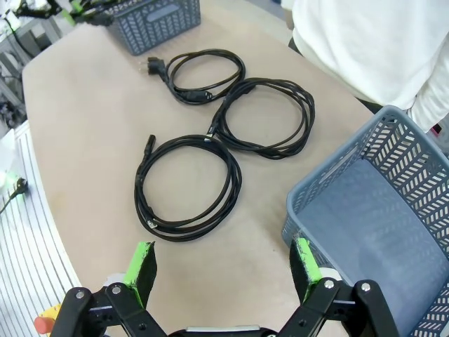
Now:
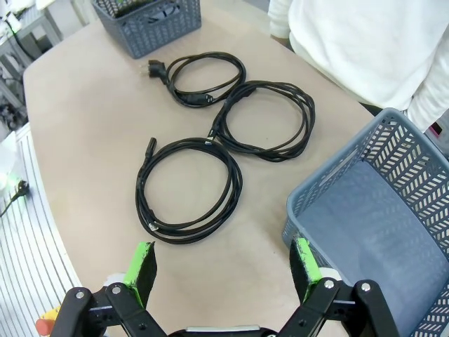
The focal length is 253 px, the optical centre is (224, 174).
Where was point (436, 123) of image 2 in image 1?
[437, 123]
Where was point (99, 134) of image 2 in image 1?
[98, 131]
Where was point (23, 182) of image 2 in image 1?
[22, 180]
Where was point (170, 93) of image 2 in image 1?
[169, 90]
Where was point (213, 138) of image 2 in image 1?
[212, 135]
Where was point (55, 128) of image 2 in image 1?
[53, 126]
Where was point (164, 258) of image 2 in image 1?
[164, 256]
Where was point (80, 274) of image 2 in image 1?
[79, 274]
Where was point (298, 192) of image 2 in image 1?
[298, 189]
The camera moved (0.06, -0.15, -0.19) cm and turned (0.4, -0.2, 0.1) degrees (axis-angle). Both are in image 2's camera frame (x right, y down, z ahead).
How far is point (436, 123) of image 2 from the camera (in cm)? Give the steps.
In image 1: (437, 123)
Lens distortion: too large to triangulate
Depth ~ 93.6 cm
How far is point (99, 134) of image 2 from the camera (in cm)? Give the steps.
In image 1: (98, 131)
Lens distortion: too large to triangulate
Depth ~ 45.4 cm
